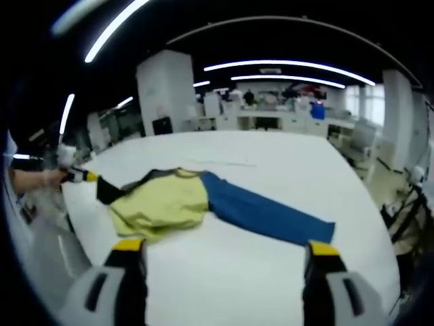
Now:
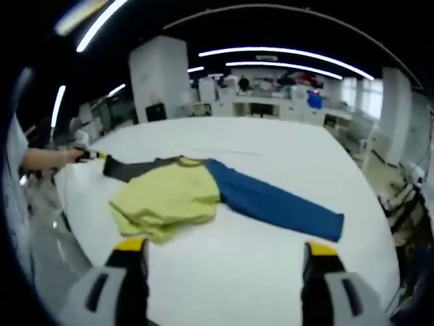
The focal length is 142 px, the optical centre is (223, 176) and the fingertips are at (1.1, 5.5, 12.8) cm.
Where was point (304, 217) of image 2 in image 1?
[292, 226]
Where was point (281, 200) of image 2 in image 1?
[270, 209]
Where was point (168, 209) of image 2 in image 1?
[158, 214]
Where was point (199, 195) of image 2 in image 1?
[189, 203]
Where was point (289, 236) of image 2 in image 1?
[276, 244]
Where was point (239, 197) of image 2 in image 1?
[226, 206]
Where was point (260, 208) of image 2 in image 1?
[248, 217]
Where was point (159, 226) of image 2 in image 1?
[149, 228]
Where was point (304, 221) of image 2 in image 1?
[292, 230]
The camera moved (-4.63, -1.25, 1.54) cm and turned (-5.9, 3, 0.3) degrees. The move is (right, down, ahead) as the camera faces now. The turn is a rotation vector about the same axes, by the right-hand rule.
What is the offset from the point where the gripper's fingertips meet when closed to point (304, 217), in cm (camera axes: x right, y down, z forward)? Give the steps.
In image 1: (292, 226)
Lens distortion: too large to triangulate
Estimated depth ≈ 27.3 cm
Right of the camera ≈ 18.3 cm
Down from the camera ≈ 9.3 cm
From the fingertips = (right, down, depth) - fingertips = (18.3, 9.3, 27.3) - (1.1, 5.5, 12.8) = (17.2, 3.8, 14.5) cm
If I closed now, would that point be between the fingertips? no
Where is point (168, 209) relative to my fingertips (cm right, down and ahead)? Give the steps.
In image 1: (158, 214)
Lens distortion: too large to triangulate
Estimated depth ≈ 28.7 cm
Right of the camera ≈ -11.9 cm
Down from the camera ≈ 7.3 cm
From the fingertips = (right, down, depth) - fingertips = (-11.9, 7.3, 28.7) - (1.1, 5.5, 12.8) = (-13.0, 1.8, 15.9) cm
If I closed now, would that point be between the fingertips? no
